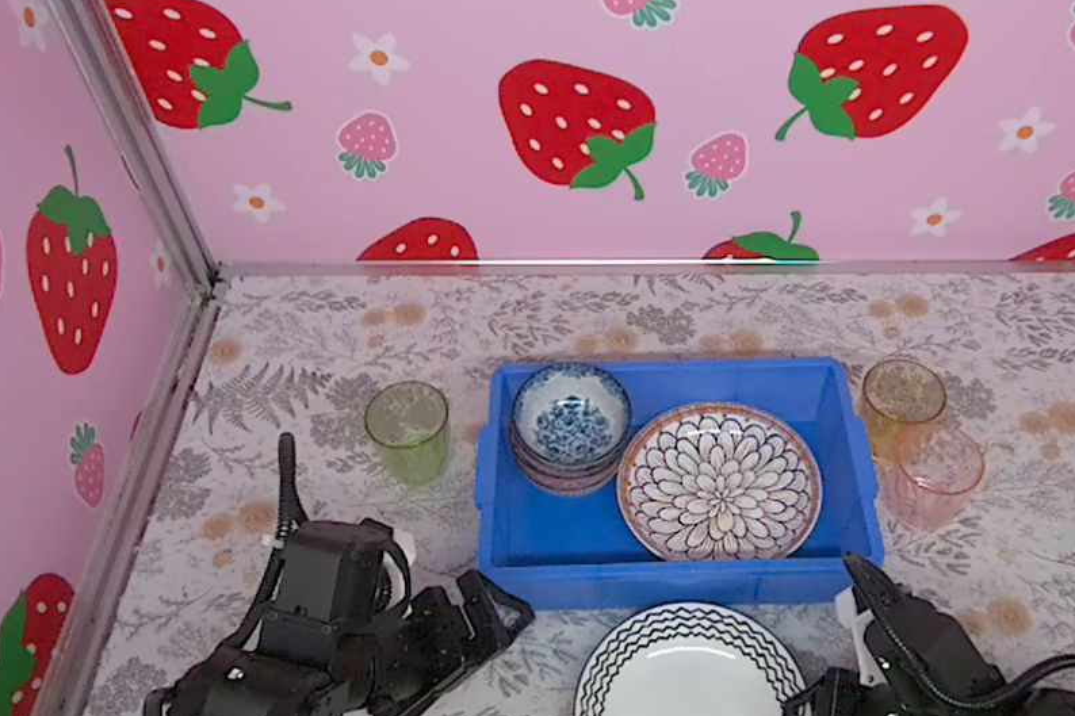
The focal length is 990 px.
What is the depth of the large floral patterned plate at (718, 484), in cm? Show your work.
Opposite edges: (613, 484), (822, 484)
Actual size ≈ 21.1 cm
Apparent size = 822 - 613 = 209 px
Distance = focal length · actual size / apparent size = 990 · 21.1 / 209 = 99.9 cm
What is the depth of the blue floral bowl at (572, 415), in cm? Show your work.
Opposite edges: (572, 362), (572, 468)
Actual size ≈ 10.7 cm
Apparent size = 468 - 362 = 106 px
Distance = focal length · actual size / apparent size = 990 · 10.7 / 106 = 99.9 cm
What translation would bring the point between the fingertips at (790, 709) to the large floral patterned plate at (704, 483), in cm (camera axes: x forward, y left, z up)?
15.6, 6.2, 18.0
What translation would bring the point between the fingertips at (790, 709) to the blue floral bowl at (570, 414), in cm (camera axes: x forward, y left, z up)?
13.6, 20.0, 25.3
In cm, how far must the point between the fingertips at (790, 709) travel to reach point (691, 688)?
8.9
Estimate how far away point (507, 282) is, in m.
1.239
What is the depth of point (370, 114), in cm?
111.0
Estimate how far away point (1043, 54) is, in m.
1.064
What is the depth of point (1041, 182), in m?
1.182
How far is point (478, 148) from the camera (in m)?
1.148
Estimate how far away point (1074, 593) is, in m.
0.964
